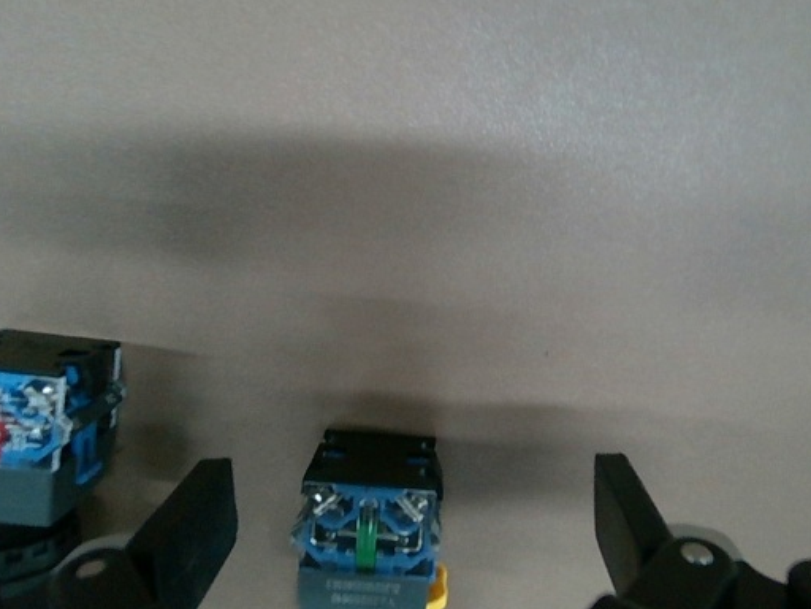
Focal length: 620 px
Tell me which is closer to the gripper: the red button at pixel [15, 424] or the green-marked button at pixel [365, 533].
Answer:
green-marked button
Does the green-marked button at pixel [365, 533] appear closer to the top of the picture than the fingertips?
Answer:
no
